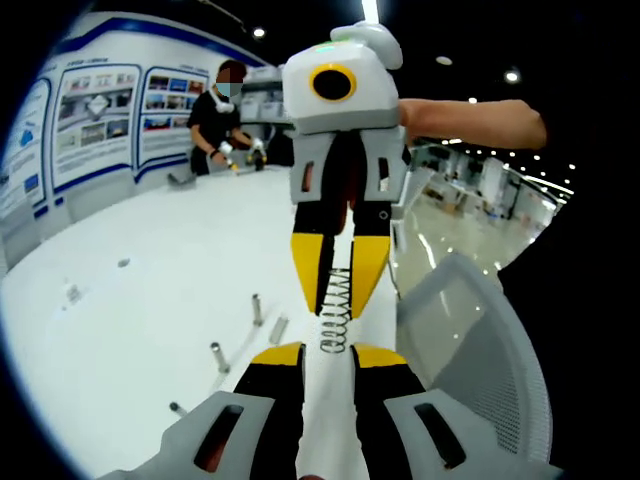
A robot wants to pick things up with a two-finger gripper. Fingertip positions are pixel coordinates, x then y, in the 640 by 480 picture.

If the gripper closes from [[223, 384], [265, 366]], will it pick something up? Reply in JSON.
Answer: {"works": false, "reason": "misses"}

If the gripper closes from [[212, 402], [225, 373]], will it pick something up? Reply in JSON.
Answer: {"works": false, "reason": "misses"}

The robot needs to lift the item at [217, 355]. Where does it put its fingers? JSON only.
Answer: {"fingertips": [[203, 354], [237, 365]]}

